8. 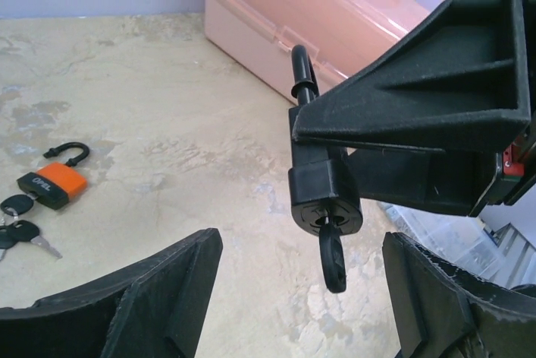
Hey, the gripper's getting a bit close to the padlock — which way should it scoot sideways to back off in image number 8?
Right.
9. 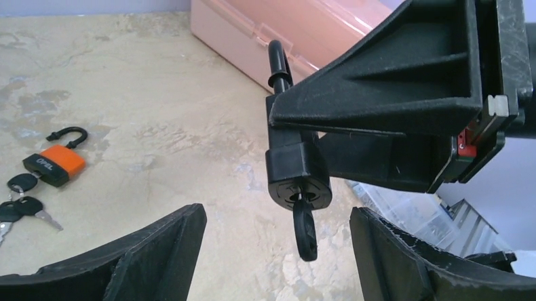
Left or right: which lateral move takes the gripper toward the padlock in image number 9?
Left.
